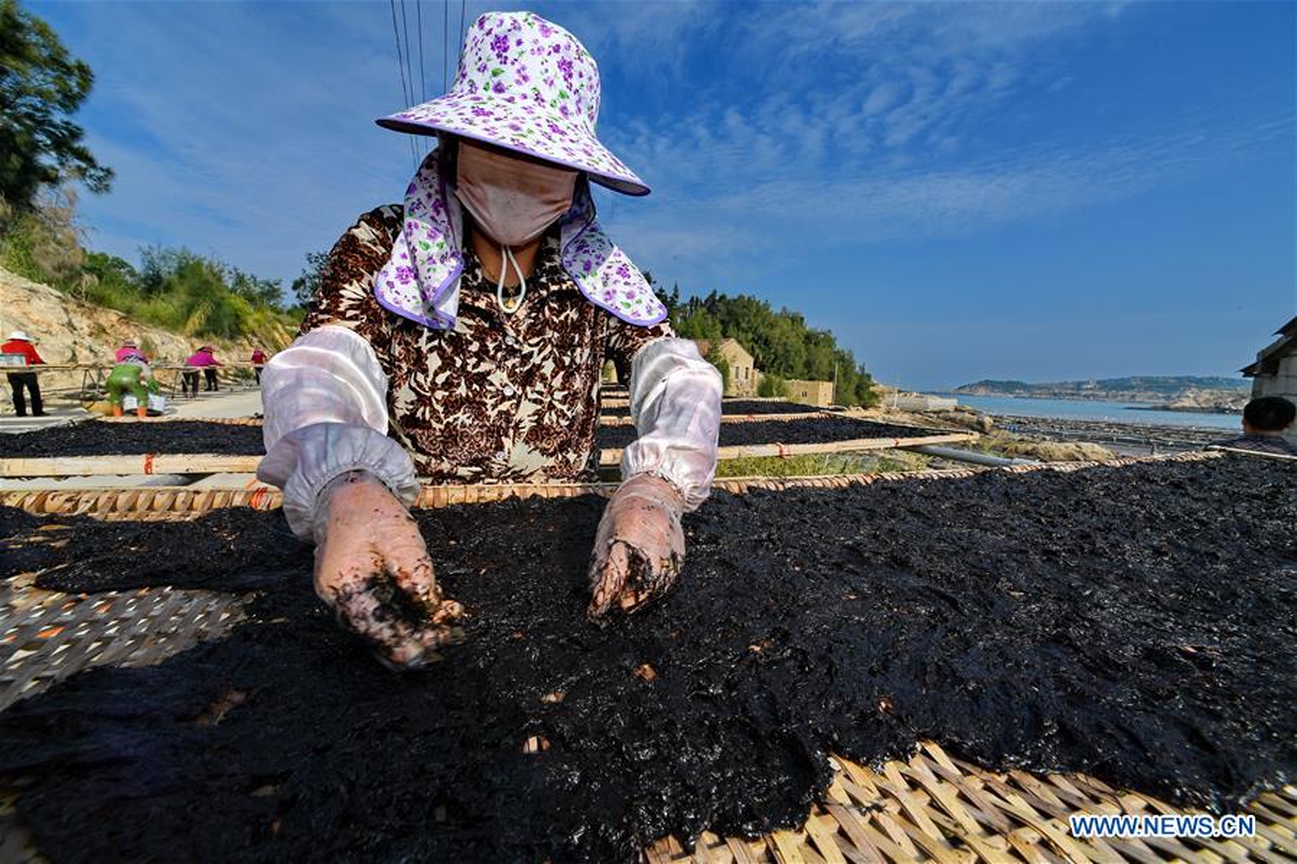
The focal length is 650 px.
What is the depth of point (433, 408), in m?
1.035
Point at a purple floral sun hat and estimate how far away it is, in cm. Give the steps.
Pixel: (525, 98)
Edges: (459, 67), (647, 188)
Span in pixels = √((647 - 459)² + (188 - 67)²) = 224 px
True span ≈ 30.2 cm
Depth = focal length · true span / span in pixels = 650 · 30.2 / 224 = 87.6 cm
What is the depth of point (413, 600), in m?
0.596
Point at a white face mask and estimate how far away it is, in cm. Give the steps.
Pixel: (511, 194)
Edges: (458, 176), (569, 209)
Span in pixels = √((569 - 458)² + (209 - 176)²) = 116 px
True span ≈ 15.8 cm
Depth = focal length · true span / span in pixels = 650 · 15.8 / 116 = 88.5 cm
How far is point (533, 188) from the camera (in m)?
0.872
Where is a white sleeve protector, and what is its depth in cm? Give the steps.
Pixel: (328, 423)
Edges: (315, 534), (323, 326)
Span in pixels = √((323 - 315)² + (534 - 326)²) = 208 px
True span ≈ 23.8 cm
Depth = focal length · true span / span in pixels = 650 · 23.8 / 208 = 74.4 cm
